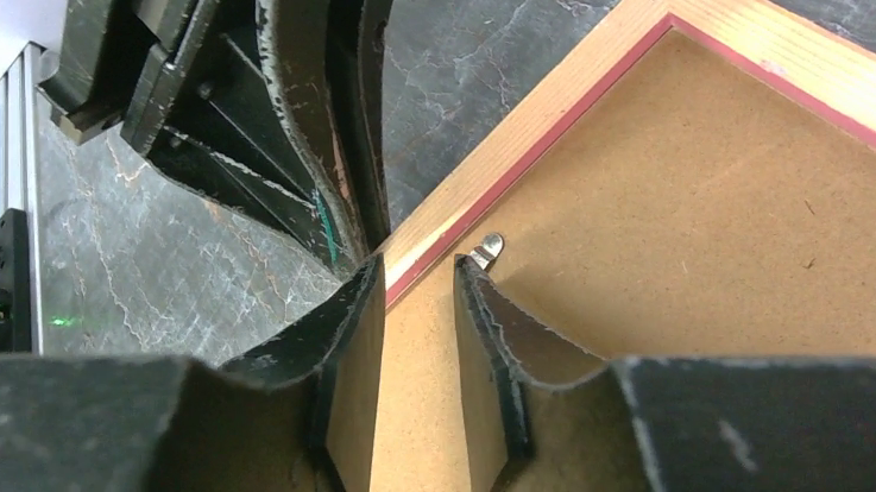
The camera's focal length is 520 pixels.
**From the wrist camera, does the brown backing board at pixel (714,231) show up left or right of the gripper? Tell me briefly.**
From what I can see, right.

